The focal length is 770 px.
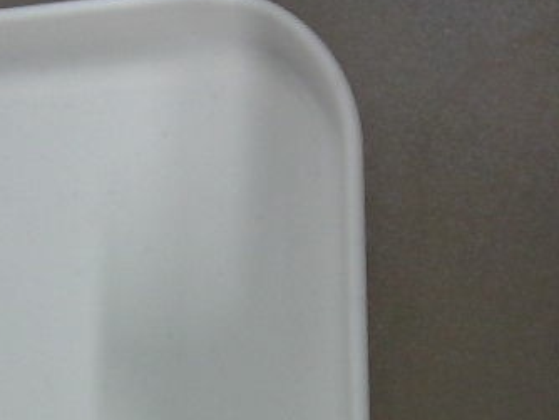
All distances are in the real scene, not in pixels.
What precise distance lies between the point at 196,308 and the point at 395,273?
4.5 cm

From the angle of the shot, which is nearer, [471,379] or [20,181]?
[471,379]

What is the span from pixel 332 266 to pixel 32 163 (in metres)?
0.075

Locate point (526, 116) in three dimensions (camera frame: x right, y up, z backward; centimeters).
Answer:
(5.3, 2.0, -16.4)

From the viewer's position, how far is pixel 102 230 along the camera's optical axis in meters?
0.179

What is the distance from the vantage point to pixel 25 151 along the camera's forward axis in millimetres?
184

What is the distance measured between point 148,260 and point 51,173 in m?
0.032

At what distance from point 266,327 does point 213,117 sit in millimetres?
49

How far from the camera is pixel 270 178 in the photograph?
17.2cm

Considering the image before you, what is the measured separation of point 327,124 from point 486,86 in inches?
1.38

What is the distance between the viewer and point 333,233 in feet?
0.553

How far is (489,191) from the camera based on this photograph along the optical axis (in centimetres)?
16.5

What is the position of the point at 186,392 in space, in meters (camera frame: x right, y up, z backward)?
(-0.021, -0.041, -0.173)

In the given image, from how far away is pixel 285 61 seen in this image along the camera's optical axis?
17.2 cm

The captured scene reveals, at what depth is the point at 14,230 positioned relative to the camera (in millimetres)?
184

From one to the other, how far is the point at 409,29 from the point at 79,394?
0.111m

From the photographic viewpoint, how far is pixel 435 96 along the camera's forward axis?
0.548ft

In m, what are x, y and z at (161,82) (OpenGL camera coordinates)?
(-0.027, 0.029, -0.179)

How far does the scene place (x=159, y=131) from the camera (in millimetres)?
179
